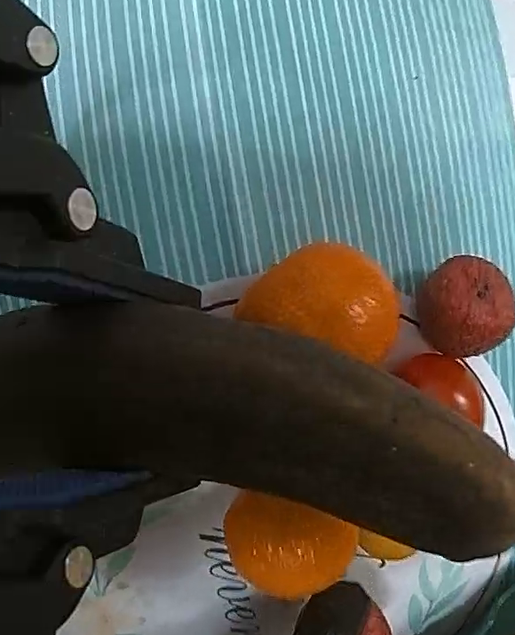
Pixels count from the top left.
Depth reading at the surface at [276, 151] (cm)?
16.0 cm
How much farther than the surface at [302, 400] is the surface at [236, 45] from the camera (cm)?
6.7 cm
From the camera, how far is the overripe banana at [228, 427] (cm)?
8.6 cm
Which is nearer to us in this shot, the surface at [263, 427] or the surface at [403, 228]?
The surface at [263, 427]
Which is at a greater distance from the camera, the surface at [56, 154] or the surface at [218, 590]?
The surface at [218, 590]
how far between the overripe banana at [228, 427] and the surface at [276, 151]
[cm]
10.0 cm
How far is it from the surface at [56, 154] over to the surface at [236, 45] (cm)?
9.8 cm
